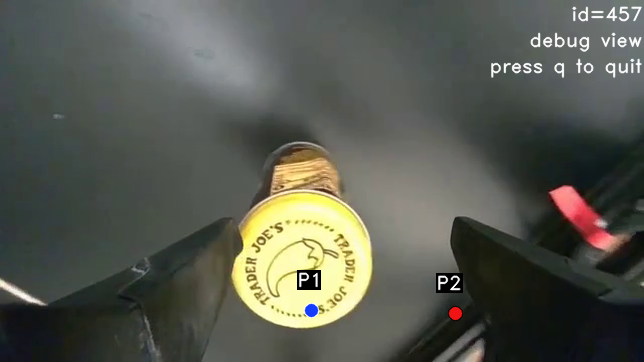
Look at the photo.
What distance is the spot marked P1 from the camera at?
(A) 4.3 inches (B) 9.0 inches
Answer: A
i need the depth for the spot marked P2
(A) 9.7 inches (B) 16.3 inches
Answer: A
